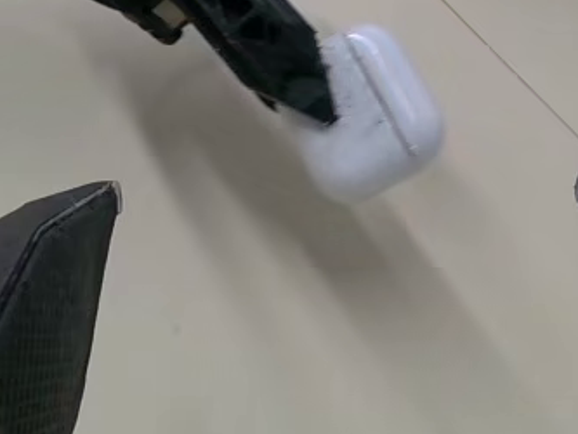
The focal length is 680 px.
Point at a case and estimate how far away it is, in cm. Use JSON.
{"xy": [372, 113], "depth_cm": 21.5}
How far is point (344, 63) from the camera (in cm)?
21.8
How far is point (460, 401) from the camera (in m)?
0.225
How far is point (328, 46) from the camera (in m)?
0.221
